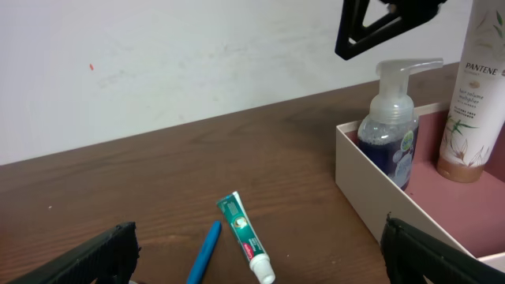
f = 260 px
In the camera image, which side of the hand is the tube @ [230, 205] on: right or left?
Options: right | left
left
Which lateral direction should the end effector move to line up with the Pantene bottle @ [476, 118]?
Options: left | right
right
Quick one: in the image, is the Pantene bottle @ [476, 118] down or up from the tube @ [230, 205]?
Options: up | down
up
